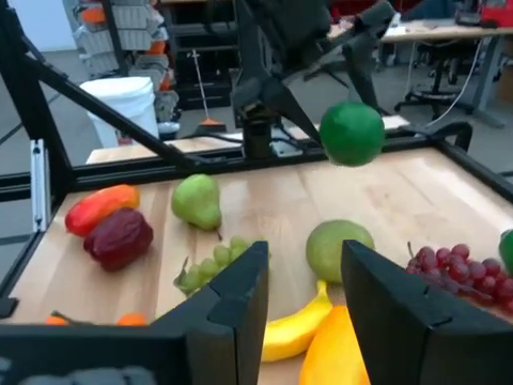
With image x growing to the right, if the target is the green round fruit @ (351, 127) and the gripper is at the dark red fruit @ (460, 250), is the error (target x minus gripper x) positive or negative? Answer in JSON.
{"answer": "negative"}
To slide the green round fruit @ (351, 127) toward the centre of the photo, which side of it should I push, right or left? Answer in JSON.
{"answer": "right"}
